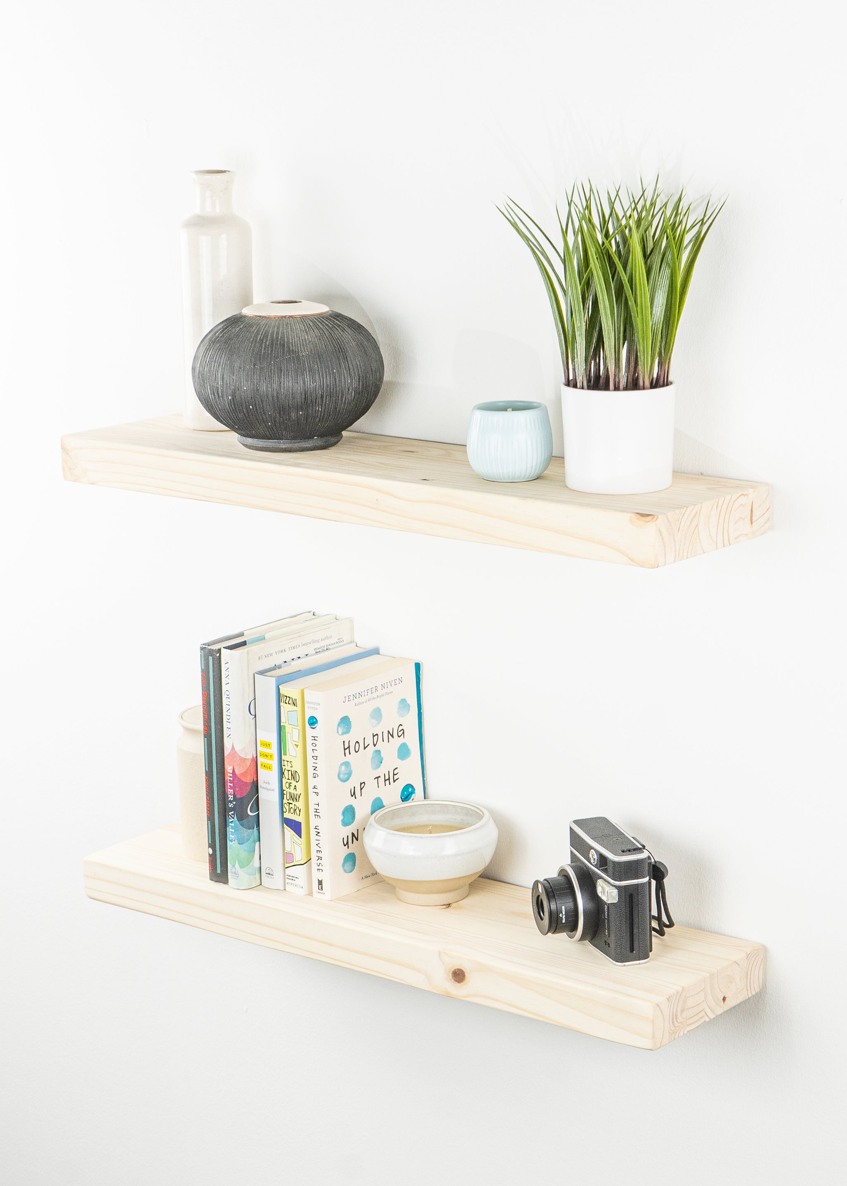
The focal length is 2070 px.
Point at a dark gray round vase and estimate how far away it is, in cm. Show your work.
Location: (287, 374)
Edge pixels: (192, 376), (384, 374)
Apparent size = sqrt((384 - 192)**2 + (376 - 374)**2) = 192 px
True size ~ 17.2 cm
Distance from the camera = focal length * true size / apparent size = 2070 * 17.2 / 192 = 185.4 cm
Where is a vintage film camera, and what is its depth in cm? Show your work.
Location: (604, 893)
Edge pixels: (571, 823), (639, 962)
Apparent size = sqrt((639 - 571)**2 + (962 - 823)**2) = 155 px
True size ~ 13.5 cm
Distance from the camera = focal length * true size / apparent size = 2070 * 13.5 / 155 = 180.3 cm
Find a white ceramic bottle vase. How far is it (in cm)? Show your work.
Location: (211, 273)
Edge pixels: (197, 427), (223, 169)
Apparent size = sqrt((223 - 197)**2 + (427 - 169)**2) = 259 px
True size ~ 24.7 cm
Distance from the camera = focal length * true size / apparent size = 2070 * 24.7 / 259 = 197.4 cm
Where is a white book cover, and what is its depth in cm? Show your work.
Location: (244, 728)
Edge pixels: (230, 882), (282, 631)
Apparent size = sqrt((282 - 230)**2 + (882 - 631)**2) = 256 px
True size ~ 24.5 cm
Distance from the camera = focal length * true size / apparent size = 2070 * 24.5 / 256 = 198.1 cm
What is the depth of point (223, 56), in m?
2.02
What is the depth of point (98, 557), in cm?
224.1
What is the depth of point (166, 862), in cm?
206.7
